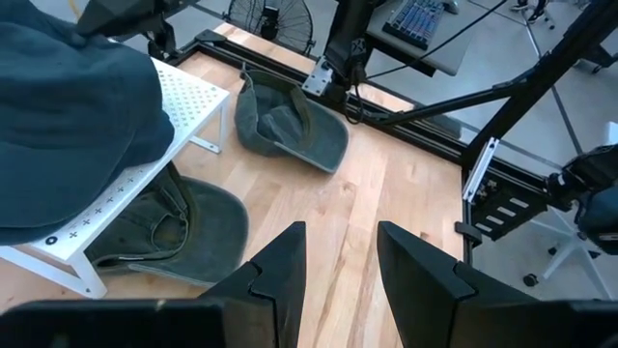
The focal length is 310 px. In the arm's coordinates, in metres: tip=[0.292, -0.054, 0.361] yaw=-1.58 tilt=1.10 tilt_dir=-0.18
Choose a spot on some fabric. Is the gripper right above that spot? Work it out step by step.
Fabric: pixel (175, 237)
Spot straight below the gripper: below the image
Offset right in the image ≈ -0.107 m
Offset up in the image ≈ 0.182 m
Image right, in the arm's axes = (cos(yaw), sin(yaw)) = (cos(-1.58), sin(-1.58)) = (-0.009, -1.000)
Image up, in the arm's axes = (-sin(yaw), cos(yaw)) = (1.000, -0.009)
Move = offset right · image right + offset up · image up = -0.107 · (-0.009, -1.000) + 0.182 · (1.000, -0.009) = (0.183, 0.105) m
Goal = tip + move = (0.292, -0.054) + (0.183, 0.105) = (0.475, 0.051) m
Length of the move = √(0.183² + 0.105²) = 0.211 m
Lined up (within 0.02 m)? 0.211 ≥ 0.02, so no
